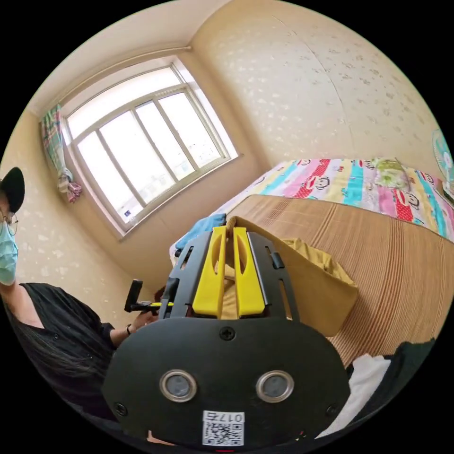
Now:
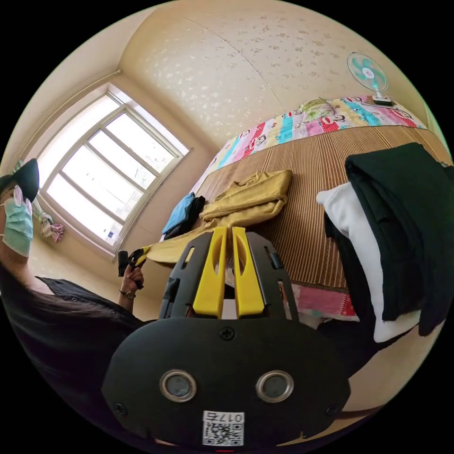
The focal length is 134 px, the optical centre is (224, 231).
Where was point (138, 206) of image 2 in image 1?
[165, 195]
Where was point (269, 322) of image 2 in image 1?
on the gripper
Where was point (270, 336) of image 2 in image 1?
on the gripper
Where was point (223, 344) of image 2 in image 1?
on the gripper
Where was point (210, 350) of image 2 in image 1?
on the gripper
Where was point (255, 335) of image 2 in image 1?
on the gripper
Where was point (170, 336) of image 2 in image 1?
on the gripper
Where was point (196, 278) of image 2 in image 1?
on the gripper
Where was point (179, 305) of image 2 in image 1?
on the gripper
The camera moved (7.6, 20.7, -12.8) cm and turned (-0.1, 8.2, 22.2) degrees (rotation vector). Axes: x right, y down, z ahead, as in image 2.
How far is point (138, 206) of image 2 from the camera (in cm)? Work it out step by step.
Match in image 1: (165, 195)
Lens distortion: too large to triangulate
Estimated depth ≈ 134.6 cm
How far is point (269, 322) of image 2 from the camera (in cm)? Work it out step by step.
Match in image 1: it moves with the camera, so can't triangulate
Estimated depth ≈ 4.8 cm
